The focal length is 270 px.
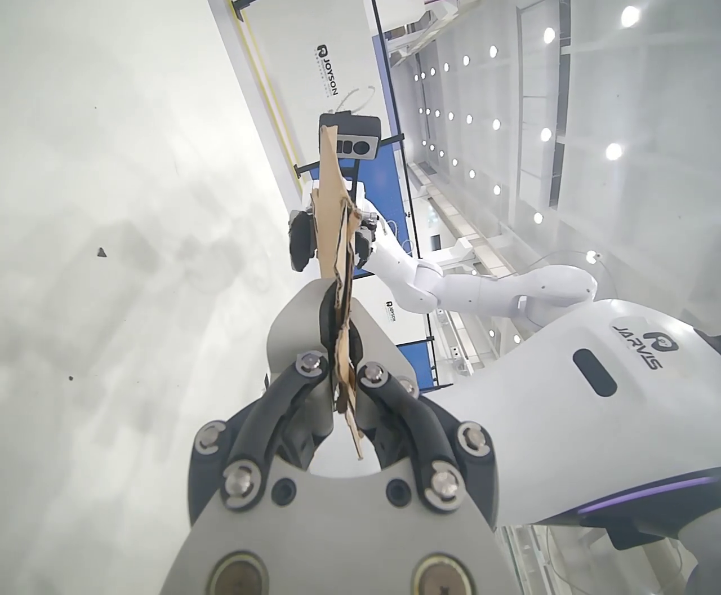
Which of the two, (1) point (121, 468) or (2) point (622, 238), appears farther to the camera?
(2) point (622, 238)

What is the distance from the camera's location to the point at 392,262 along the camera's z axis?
52.4 cm

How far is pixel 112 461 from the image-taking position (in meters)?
0.18

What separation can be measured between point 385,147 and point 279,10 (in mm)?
1440

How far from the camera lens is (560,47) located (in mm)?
3421

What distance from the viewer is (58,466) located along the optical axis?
5.90 inches

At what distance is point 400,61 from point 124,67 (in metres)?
7.72

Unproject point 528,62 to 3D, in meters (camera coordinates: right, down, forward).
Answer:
(2.973, -3.880, 4.014)

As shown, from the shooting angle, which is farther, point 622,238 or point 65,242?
point 622,238

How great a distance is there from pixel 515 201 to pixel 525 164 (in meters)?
0.72

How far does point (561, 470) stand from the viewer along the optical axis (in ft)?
0.96

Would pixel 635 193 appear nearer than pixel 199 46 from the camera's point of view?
No

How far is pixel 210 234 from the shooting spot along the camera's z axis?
35.8cm

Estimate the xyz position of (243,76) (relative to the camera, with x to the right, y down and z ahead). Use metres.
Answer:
(-0.880, -1.975, 2.248)

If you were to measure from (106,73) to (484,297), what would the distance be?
647 mm

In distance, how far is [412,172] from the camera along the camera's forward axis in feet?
22.74

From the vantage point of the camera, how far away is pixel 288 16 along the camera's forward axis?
2116mm
